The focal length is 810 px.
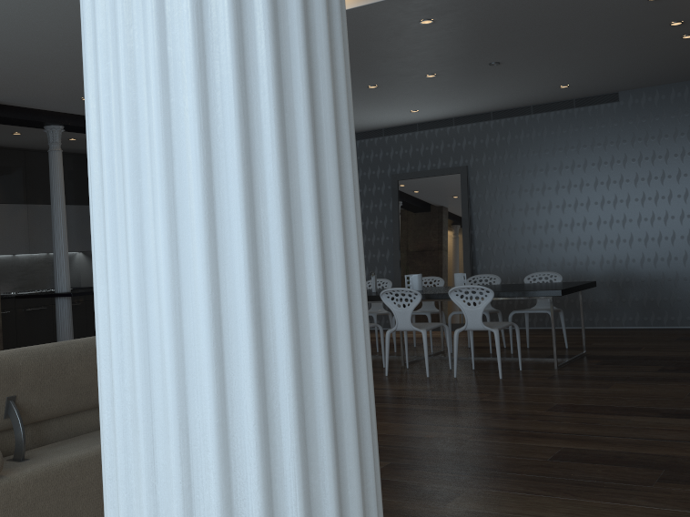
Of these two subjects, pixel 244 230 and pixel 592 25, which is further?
pixel 592 25

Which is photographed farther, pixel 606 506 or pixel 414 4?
pixel 414 4

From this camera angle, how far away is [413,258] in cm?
1167

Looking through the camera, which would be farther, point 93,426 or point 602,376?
point 602,376

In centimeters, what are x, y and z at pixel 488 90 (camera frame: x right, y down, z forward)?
(170, -200, 953)

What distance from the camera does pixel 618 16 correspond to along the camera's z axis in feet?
21.8

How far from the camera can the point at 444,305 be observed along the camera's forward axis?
448 inches

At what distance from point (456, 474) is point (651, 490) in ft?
3.15

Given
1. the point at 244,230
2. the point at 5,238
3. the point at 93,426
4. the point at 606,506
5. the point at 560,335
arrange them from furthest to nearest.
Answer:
the point at 5,238, the point at 560,335, the point at 606,506, the point at 93,426, the point at 244,230

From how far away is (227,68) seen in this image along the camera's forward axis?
17.4 inches

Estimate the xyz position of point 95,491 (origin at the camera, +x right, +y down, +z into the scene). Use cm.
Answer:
(-83, 78, 271)

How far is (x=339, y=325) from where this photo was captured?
1.57 ft

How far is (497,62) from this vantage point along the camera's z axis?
8.04m

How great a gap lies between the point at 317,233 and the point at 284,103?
77 millimetres

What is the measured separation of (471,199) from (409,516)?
8.03 metres

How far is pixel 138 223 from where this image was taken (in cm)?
45

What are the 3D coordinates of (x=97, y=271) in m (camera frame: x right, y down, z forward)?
(-0.15, 0.01, 0.48)

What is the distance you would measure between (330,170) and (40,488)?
2.39m

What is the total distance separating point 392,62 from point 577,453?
14.7 feet

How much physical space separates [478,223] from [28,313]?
250 inches

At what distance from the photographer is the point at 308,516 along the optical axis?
1.49ft

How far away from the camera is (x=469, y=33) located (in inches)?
270

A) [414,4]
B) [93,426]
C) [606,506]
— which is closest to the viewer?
[93,426]
